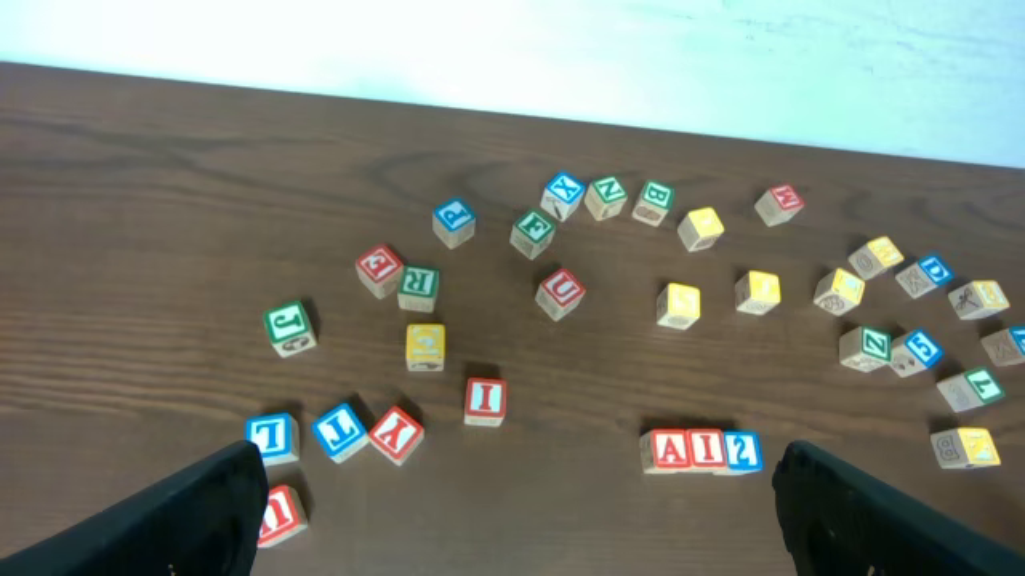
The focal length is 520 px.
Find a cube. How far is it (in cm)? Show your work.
Position in the image: (285, 320)
Edge pixels: (281, 307), (298, 352)
Size in pixels = sqrt((298 - 281)^2 + (352 - 307)^2) = 48 px
Actual size ≈ 3.9 cm
Distance from the camera = focal length * actual size / size in pixels = 520 * 3.9 / 48 = 42.2 cm
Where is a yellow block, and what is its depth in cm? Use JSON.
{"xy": [980, 448], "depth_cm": 44.4}
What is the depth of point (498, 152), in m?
0.560
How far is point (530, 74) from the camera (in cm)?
54.5
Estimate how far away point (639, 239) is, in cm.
53.2
